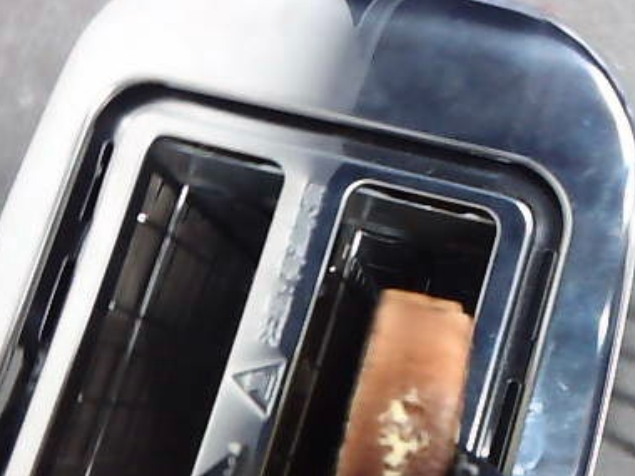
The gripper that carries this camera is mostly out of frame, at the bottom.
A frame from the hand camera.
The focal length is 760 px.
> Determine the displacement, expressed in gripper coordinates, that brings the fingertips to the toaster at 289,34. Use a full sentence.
You'd move 1.5 cm to the left, 7.2 cm up and 9.0 cm forward.
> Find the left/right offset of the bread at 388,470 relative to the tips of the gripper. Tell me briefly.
Something like 0.6 cm to the right.
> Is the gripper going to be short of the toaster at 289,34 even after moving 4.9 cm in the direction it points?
yes
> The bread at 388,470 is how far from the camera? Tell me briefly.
It's 12.3 cm away.
